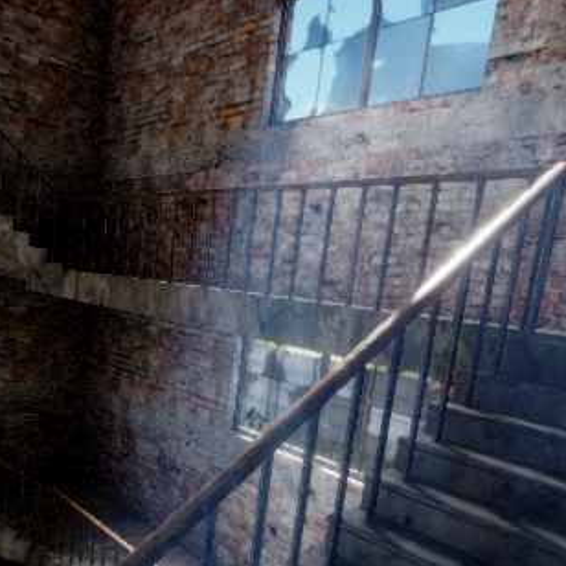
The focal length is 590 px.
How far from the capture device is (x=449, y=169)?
5270 millimetres

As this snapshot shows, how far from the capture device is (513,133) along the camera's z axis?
16.2 feet

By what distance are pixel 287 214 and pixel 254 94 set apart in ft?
4.98

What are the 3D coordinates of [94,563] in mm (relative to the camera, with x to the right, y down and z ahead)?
(-2320, 3442, 6575)

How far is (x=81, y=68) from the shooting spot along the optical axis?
9.35 meters

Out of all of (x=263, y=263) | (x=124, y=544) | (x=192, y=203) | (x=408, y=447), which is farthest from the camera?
(x=192, y=203)

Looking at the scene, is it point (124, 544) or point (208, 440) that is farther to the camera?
point (208, 440)

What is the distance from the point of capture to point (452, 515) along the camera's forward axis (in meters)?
2.07

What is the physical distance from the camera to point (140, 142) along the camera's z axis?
880 centimetres

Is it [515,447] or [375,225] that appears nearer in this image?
[515,447]

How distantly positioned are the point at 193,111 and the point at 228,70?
2.39ft

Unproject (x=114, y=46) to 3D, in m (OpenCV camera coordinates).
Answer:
(-2.57, -3.41, 9.52)

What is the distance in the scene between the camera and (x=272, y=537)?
6179mm

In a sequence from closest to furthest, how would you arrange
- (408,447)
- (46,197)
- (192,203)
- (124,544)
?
(408,447), (124,544), (192,203), (46,197)

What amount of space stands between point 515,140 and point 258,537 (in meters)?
4.08

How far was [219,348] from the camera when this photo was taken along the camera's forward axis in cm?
714

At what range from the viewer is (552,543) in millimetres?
1848

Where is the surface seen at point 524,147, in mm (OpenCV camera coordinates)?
(1799, -949, 4848)

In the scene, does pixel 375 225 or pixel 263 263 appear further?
pixel 263 263

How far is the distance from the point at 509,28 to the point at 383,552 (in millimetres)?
4381

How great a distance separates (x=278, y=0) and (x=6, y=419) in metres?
6.77

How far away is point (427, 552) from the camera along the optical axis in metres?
1.97

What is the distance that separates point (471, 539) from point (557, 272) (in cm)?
299
